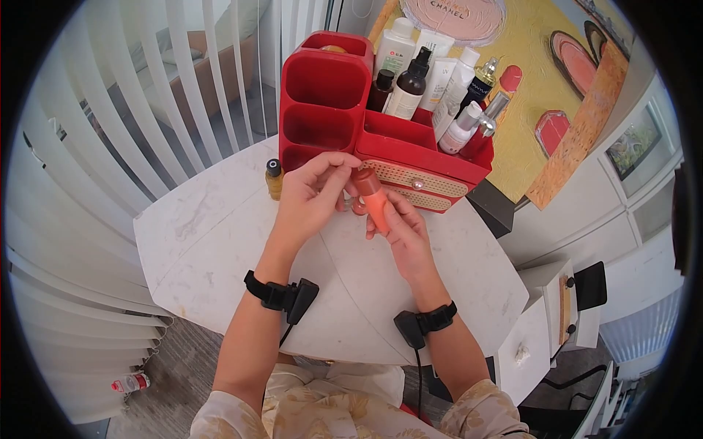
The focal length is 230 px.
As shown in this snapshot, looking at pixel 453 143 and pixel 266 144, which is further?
pixel 266 144

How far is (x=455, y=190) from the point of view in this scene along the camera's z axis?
355 millimetres

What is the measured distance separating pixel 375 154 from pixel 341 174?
7.3 centimetres

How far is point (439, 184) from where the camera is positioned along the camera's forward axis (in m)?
0.346

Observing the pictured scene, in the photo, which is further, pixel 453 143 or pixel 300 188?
pixel 453 143

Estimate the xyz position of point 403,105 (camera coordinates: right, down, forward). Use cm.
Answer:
(7.8, -16.1, 28.4)

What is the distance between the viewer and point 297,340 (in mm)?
319

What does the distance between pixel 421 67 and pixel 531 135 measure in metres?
0.648

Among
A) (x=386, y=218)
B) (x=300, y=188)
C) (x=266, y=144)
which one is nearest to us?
(x=300, y=188)

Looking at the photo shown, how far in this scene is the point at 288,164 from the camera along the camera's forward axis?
0.375 metres

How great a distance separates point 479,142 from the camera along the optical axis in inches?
13.00

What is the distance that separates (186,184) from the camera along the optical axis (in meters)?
0.382

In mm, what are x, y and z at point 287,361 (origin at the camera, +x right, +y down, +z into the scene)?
(-149, 355, 461)

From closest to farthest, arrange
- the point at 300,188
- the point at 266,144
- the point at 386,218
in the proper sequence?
1. the point at 300,188
2. the point at 386,218
3. the point at 266,144

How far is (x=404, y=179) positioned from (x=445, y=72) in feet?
0.622

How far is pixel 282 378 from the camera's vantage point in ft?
1.321

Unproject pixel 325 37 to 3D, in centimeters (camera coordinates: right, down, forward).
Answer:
(-3.6, -28.9, 27.1)

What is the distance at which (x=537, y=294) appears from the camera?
2.338 ft

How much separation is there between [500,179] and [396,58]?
63.9 cm

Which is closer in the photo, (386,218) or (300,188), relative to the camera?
(300,188)

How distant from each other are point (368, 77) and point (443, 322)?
376mm

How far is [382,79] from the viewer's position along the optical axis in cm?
26.6

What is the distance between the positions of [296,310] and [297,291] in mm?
30
